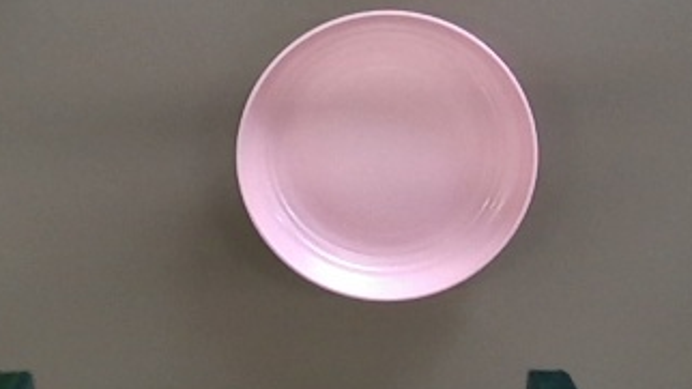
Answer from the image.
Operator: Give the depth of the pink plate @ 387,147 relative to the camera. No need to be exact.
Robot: approx. 57 cm
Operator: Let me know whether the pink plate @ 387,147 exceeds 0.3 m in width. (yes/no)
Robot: no
